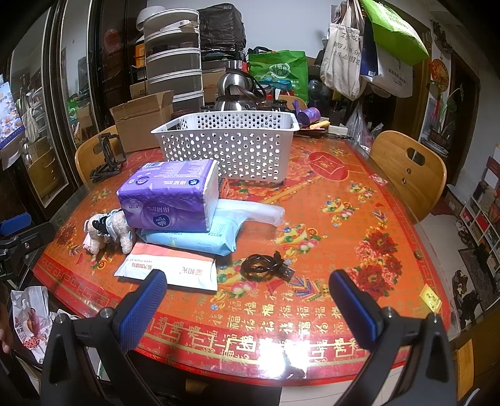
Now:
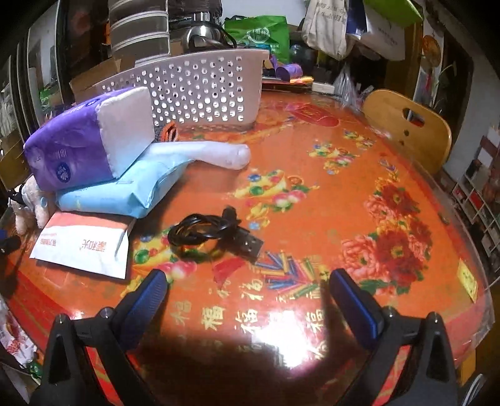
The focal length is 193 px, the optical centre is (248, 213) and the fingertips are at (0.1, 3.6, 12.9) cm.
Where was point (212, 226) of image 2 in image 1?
[267, 262]
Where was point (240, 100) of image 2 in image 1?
[276, 165]
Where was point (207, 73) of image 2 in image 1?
[254, 144]
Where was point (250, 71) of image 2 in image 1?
[285, 146]
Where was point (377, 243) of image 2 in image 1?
[359, 272]
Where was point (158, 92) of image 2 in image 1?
[213, 152]
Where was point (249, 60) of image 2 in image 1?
[285, 137]
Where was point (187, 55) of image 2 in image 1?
[240, 128]
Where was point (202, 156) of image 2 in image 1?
[255, 216]
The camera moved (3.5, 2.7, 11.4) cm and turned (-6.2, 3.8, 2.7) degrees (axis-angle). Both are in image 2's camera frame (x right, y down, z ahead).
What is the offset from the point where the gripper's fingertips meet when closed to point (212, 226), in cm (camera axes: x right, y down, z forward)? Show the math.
Same point in image 1: (267, 262)
Lens distortion: small
Without the rotation = (267, 262) rotated by (6.2, -3.8, -2.7) degrees = (256, 239)
Disparity in x = 256 - 212 = 44 px
Pixels from centre = 256 - 248 = 8 px
Depth = (focal length * move right - pixels from centre * move ahead) / disparity = (193 * 3.5 - 8 * 11.4) / 44 = (675.5 - 91.2) / 44 = 584.3 / 44 = 13.3 cm
Right of the camera = (x - centre x) * depth / focal length = (212 - 248) * 13.3 / 193 = -2.5 cm
Down from the camera = (y - centre y) * depth / focal length = (226 - 213) * 13.3 / 193 = 0.9 cm
From the fingertips = (right, down, depth) - fingertips = (-2.5, 0.9, 13.3) - (0.1, 3.6, 12.9) = (-2.6, -2.7, 0.4) cm
If I closed now, would that point be between the fingertips? no
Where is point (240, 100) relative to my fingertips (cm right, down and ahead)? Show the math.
Same point in image 1: (276, 165)
Lens distortion: too large to triangulate
Depth by eye ~ 23.5 cm
Right of the camera ~ -1.1 cm
Down from the camera ~ -15.7 cm
From the fingertips = (right, down, depth) - fingertips = (-1.1, -15.7, 23.5) - (0.1, 3.6, 12.9) = (-1.2, -19.3, 10.6) cm
If I closed now, would that point be between the fingertips? no
